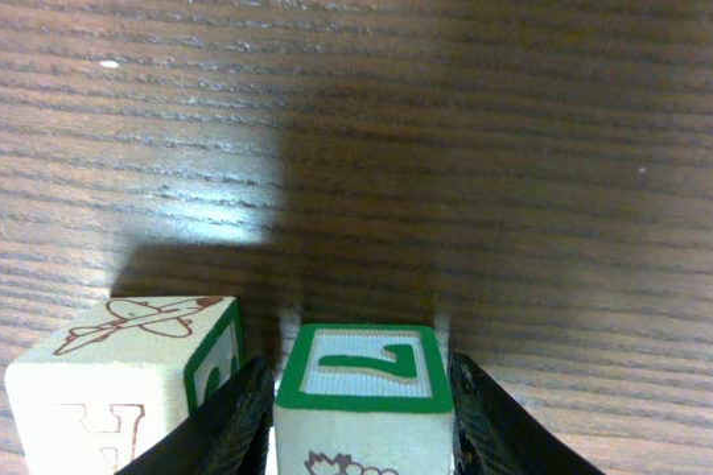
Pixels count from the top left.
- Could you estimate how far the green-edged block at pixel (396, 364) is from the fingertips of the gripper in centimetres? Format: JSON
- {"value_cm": 2.0}
